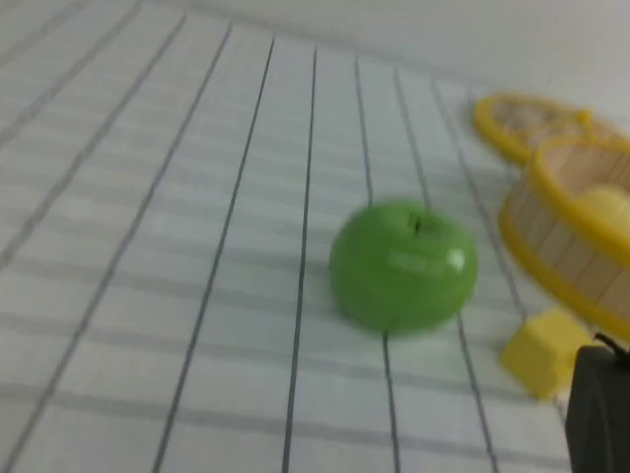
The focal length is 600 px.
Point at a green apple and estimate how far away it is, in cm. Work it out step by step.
Location: (403, 253)
Edge pixels: (329, 266), (476, 266)
Apparent span = 476 - 329 = 147 px
Actual span ≈ 7.6 cm
Depth = focal length × actual span / apparent span = 600 × 7.6 / 147 = 31.0 cm
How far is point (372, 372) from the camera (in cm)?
30.6
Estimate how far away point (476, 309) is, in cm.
38.2
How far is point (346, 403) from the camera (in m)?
0.283
